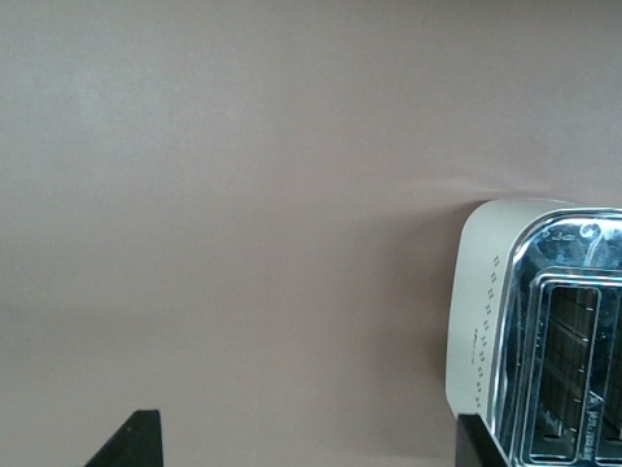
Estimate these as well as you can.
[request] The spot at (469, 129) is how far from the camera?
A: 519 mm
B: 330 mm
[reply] A
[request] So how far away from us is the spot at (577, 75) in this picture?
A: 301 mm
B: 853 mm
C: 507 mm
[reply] C
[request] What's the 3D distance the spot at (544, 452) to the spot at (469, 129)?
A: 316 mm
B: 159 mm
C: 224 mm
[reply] A
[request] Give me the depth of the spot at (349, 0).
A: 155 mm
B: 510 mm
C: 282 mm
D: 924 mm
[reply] B
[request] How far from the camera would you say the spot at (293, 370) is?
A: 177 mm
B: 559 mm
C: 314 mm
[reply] B
